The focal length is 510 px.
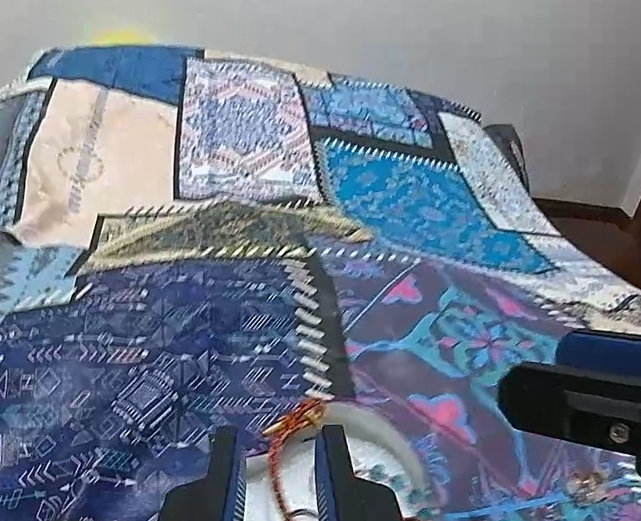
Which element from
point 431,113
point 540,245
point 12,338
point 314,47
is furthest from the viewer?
point 314,47

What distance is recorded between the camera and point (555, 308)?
37.0 centimetres

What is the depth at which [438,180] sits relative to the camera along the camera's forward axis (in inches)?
27.03

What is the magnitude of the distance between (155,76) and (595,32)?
164.0cm

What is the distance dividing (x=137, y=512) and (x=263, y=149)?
0.498m

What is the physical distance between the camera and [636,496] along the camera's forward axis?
0.817ft

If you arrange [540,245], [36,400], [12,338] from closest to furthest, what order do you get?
[36,400] < [12,338] < [540,245]

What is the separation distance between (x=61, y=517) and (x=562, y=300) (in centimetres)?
39.9

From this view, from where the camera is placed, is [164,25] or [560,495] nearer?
[560,495]

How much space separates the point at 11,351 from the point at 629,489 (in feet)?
1.209

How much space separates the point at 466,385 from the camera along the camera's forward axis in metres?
0.274

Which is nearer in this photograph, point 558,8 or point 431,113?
point 431,113

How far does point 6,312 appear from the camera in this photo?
0.266 metres

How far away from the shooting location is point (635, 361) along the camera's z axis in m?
0.139

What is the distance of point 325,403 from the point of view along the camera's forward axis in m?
0.214

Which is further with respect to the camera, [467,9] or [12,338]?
[467,9]

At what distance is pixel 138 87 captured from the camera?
0.616m

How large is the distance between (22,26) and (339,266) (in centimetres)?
129.8

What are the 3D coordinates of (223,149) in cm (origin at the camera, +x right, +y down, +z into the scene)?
(-11.5, -13.6, 60.3)

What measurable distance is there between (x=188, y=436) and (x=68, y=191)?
0.350m

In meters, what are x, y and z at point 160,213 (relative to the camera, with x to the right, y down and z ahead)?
(-0.154, -0.048, 0.481)

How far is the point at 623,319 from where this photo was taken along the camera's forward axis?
39.9cm

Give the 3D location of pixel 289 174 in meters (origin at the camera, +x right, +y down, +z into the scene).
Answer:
(-0.036, -0.101, 0.600)
